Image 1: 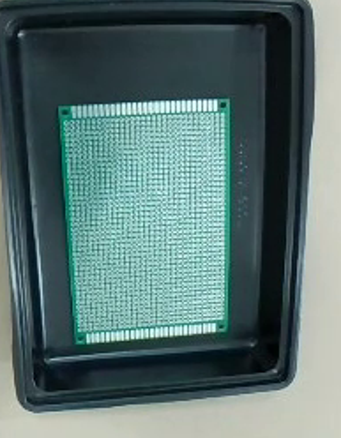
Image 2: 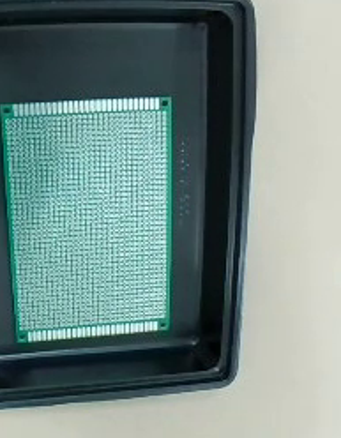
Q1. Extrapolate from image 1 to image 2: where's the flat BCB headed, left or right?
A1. left

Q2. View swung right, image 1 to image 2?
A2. yes

